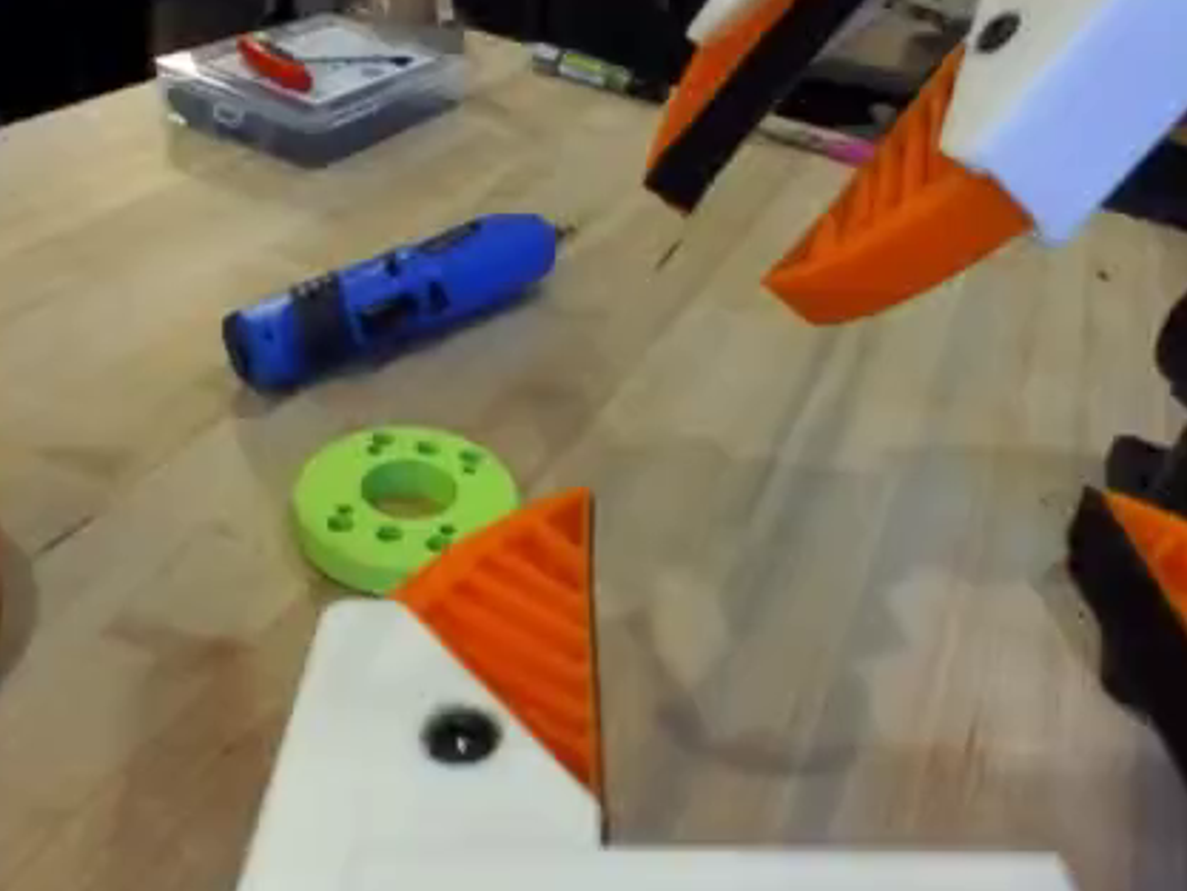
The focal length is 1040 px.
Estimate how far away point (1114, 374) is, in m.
0.625
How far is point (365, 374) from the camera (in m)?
0.509
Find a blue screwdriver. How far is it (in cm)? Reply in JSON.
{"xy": [357, 314], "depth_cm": 48.9}
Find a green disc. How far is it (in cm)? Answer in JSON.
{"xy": [402, 488], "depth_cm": 43.2}
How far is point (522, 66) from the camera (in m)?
0.921
